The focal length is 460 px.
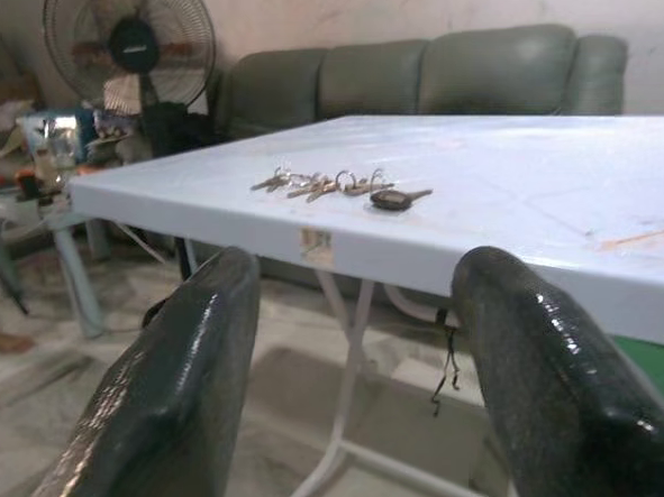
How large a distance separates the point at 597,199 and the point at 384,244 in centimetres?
20.9

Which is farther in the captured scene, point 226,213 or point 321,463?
point 321,463

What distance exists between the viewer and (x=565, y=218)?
1.210 ft

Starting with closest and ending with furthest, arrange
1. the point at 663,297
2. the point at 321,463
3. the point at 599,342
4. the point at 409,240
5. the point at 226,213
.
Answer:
the point at 599,342 < the point at 663,297 < the point at 409,240 < the point at 226,213 < the point at 321,463

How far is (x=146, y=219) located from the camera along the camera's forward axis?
51.8 cm

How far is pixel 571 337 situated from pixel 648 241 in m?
0.31

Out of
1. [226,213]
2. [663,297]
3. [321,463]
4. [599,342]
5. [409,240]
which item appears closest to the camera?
[599,342]

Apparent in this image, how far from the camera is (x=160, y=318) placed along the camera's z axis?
0.228 ft

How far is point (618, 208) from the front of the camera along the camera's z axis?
386mm

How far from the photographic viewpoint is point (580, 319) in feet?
0.22

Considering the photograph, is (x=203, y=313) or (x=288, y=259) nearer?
(x=203, y=313)

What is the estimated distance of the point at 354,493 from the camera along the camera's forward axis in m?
0.97

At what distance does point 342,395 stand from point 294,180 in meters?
0.55

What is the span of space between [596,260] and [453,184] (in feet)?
0.69

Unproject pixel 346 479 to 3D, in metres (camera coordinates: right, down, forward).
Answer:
(0.030, 0.505, 1.003)

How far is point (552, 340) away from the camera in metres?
0.07

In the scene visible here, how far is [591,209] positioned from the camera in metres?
0.39

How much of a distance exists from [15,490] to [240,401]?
1.30 meters

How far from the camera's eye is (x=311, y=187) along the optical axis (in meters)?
0.50

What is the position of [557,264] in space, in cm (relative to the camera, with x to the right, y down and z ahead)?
(14.5, 1.0, 29.6)

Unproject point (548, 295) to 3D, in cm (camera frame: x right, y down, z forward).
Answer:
(3.5, 0.8, 7.4)

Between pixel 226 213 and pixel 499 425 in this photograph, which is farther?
pixel 226 213

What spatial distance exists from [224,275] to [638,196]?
446 millimetres
